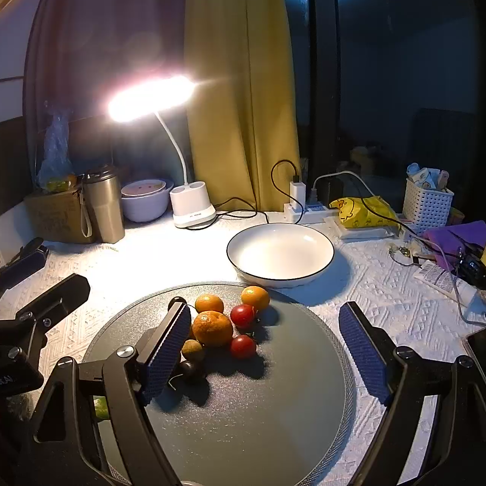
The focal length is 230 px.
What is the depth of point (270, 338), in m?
0.258
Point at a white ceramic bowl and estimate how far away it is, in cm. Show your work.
Position in the image: (275, 254)
Edge pixels: (228, 257), (334, 253)
Size in pixels = sqrt((334 - 228)^2 + (257 - 253)^2) = 106 px
Physical size ≈ 17.4 cm
Depth = focal length * physical size / size in pixels = 230 * 17.4 / 106 = 37.8 cm
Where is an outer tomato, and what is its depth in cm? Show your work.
Position in the image: (241, 346)
Edge pixels: (229, 346), (256, 346)
Size in pixels = 256 - 229 = 27 px
Physical size ≈ 2.7 cm
Depth = focal length * physical size / size in pixels = 230 * 2.7 / 27 = 23.0 cm
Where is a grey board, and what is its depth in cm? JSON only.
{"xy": [271, 418], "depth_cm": 17.1}
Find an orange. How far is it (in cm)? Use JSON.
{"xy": [212, 327], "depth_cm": 22.8}
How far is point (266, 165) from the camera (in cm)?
53.2
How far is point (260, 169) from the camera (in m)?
0.537
